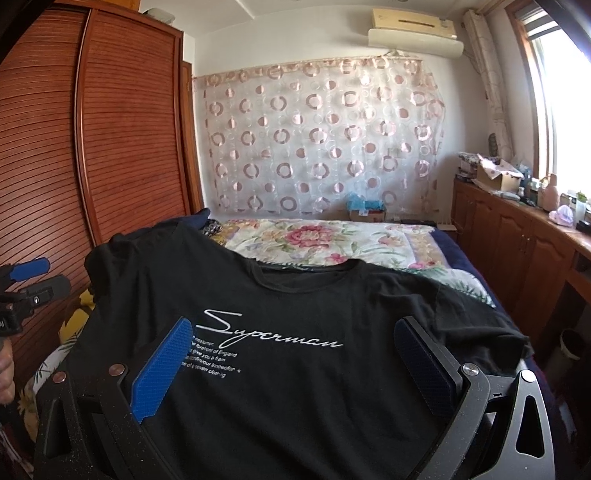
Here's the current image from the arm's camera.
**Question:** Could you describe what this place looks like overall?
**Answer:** It is a bedroom with a black T-shirt spread out in front of the camera and a bed with flowered bedding behind it. Tall reddish-brown wardrobe doors stand on the left, and wooden cabinets run below a bright window on the right. A sheer curtain with a ring pattern hangs on the far wall, with an air conditioner above it.

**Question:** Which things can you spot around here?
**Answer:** T-shirt, bed, wardrobe, curtains, air conditioner, cabinets, window, boxes, gripper jaws

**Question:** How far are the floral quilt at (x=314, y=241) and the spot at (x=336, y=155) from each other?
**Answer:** 1.05 meters

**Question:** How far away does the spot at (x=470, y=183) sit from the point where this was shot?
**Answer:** 1.52 meters

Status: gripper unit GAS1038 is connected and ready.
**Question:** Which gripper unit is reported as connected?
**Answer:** The connected gripper unit is GAS1038.

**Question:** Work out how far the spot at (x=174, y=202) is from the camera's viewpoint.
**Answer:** 1.23 meters

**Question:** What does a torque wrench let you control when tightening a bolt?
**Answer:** The amount of torque applied

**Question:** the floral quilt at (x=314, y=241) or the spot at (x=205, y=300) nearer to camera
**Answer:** the spot at (x=205, y=300)

